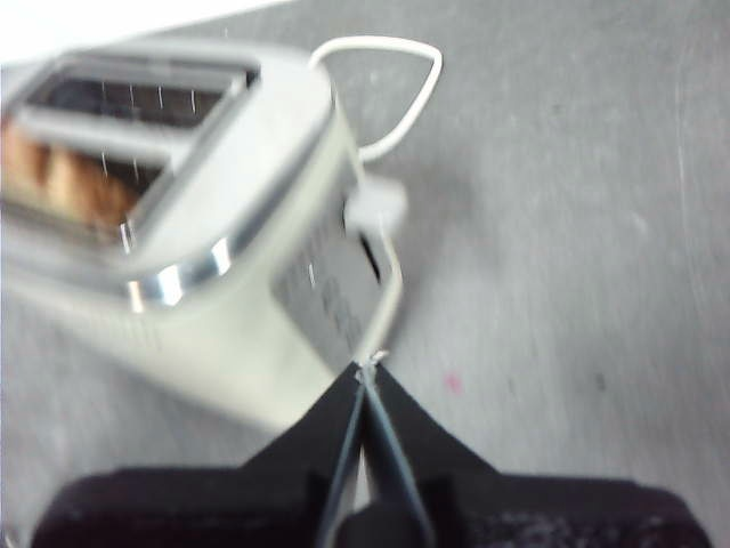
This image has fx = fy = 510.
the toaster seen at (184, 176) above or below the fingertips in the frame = above
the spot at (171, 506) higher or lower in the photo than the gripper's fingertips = lower
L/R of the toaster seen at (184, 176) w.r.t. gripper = left
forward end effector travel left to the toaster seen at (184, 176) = 11.3 cm
